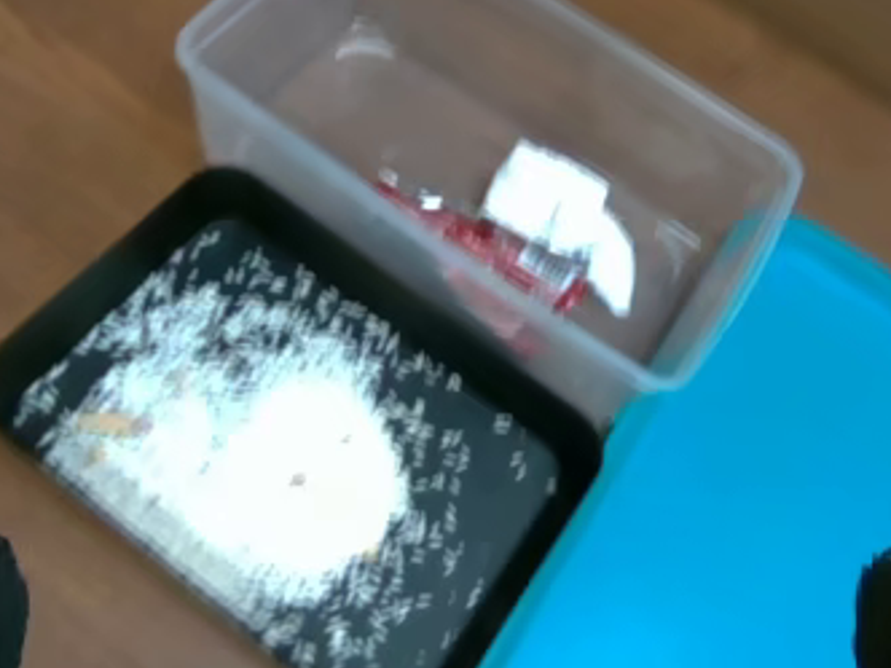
Is 30 cm more than the distance from the fingertips to the rice at <269, 449>? (Y/N)
Answer: N
